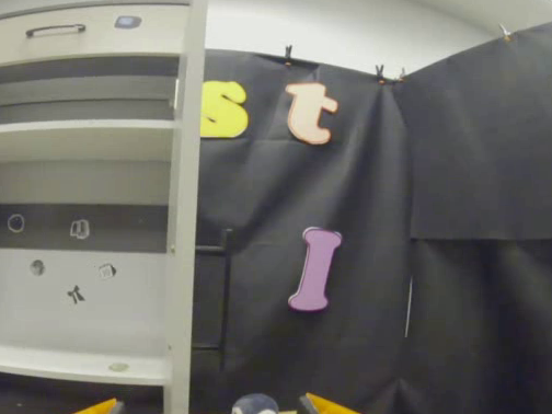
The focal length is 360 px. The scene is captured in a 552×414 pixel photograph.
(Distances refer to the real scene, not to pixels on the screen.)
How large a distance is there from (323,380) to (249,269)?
539mm

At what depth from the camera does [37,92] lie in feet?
2.100

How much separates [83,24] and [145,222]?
515mm

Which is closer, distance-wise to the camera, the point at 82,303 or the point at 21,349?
the point at 21,349

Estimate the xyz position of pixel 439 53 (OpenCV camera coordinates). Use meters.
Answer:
(0.929, -0.975, 1.561)

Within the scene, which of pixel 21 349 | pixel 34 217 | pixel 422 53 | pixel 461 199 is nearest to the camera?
pixel 21 349

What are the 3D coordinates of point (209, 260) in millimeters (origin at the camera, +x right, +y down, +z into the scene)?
(-207, 188, 1070)

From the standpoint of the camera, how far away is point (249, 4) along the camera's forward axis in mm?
1306

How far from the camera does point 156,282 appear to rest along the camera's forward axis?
0.734 metres

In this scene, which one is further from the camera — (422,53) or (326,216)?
(422,53)

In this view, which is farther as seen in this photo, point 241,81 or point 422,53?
point 422,53

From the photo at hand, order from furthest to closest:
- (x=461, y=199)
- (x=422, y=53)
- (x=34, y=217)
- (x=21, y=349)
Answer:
(x=422, y=53) → (x=461, y=199) → (x=34, y=217) → (x=21, y=349)

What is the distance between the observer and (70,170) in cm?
70.7

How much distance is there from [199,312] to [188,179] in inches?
34.00

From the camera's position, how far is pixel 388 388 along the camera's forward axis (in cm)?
114.7

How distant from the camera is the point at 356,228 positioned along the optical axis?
3.970 ft

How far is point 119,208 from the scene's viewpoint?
73.1cm

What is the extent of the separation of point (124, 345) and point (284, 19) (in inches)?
59.69

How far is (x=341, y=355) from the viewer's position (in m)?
1.132

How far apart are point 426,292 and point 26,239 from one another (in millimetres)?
1266

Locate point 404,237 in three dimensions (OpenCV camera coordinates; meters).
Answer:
(0.483, 0.107, 1.239)

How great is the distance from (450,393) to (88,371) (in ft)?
3.785

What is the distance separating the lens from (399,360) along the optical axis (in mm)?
1171
